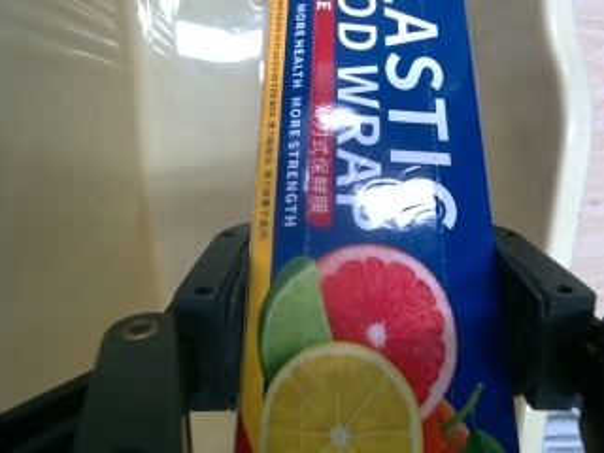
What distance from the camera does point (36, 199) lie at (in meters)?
0.131

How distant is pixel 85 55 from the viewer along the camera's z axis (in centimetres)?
17.4

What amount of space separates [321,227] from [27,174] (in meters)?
0.098

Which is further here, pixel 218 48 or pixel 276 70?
pixel 218 48

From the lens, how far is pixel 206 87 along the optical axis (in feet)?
0.772

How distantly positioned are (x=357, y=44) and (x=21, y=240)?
110 mm

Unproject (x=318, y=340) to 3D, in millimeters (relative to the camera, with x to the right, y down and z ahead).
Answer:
(3, 22, 78)

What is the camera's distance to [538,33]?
110 mm

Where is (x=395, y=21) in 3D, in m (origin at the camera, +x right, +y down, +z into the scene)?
(0.025, -0.056, 0.109)

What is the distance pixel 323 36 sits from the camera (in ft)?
0.342

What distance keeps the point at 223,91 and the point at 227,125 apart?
0.75 inches

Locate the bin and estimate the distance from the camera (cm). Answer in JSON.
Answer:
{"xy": [65, 170], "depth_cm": 15.1}

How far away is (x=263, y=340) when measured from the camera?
3.12 inches

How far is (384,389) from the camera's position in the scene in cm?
7.4

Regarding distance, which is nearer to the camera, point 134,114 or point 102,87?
point 102,87

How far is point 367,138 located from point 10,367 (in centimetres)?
11.4

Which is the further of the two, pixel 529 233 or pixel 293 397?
pixel 529 233

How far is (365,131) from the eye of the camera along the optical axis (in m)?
0.094
